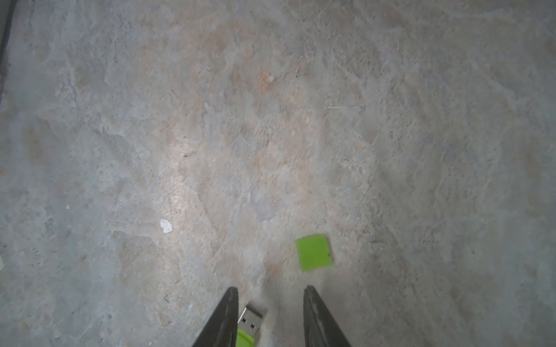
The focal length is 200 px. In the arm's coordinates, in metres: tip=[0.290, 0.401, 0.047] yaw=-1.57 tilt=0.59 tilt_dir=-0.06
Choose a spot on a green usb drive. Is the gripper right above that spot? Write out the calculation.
Green usb drive: pixel (250, 319)
Spot straight below the gripper: (269, 275)
Offset right in the picture: about -0.012 m
Offset up in the picture: about -0.025 m
Picture right, in the arm's axes = (cos(yaw), sin(yaw)) = (cos(-1.57), sin(-1.57)) = (0.001, -1.000)
Picture up, in the arm's axes = (-sin(yaw), cos(yaw)) = (1.000, 0.001)
Move = offset right * picture right + offset up * picture up = -0.012 * (0.001, -1.000) + (-0.025) * (1.000, 0.001) = (-0.025, 0.012) m
New position = tip + move = (0.290, 0.401) + (-0.025, 0.012) = (0.265, 0.413) m
Distance to move = sqrt((-0.025)^2 + 0.012^2) = 0.028 m
Lined up (within 0.02 m)? 0.028 >= 0.02, so no
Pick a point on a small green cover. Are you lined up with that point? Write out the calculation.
Small green cover: pixel (313, 252)
Spot straight below the gripper: (269, 275)
Offset right in the picture: about 0.028 m
Offset up in the picture: about 0.014 m
Picture right, in the arm's axes = (cos(yaw), sin(yaw)) = (cos(-1.57), sin(-1.57)) = (0.001, -1.000)
Picture up, in the arm's axes = (-sin(yaw), cos(yaw)) = (1.000, 0.001)
Move = offset right * picture right + offset up * picture up = 0.028 * (0.001, -1.000) + 0.014 * (1.000, 0.001) = (0.014, -0.028) m
New position = tip + move = (0.290, 0.401) + (0.014, -0.028) = (0.304, 0.373) m
Distance to move = sqrt(0.014^2 + (-0.028)^2) = 0.031 m
Lined up (within 0.02 m)? 0.031 >= 0.02, so no
